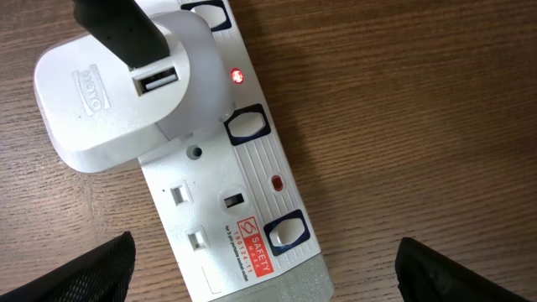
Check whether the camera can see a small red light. Yes
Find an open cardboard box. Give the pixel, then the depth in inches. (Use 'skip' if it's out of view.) skip
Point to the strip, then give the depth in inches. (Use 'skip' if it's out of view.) (252, 184), 4.9 in
